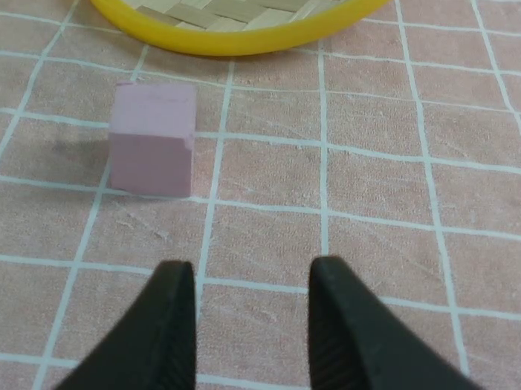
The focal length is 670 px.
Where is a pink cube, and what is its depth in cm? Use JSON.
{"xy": [154, 106], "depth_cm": 27.9}
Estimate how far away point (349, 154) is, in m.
0.316
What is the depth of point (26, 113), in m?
0.322
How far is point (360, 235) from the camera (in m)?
0.280
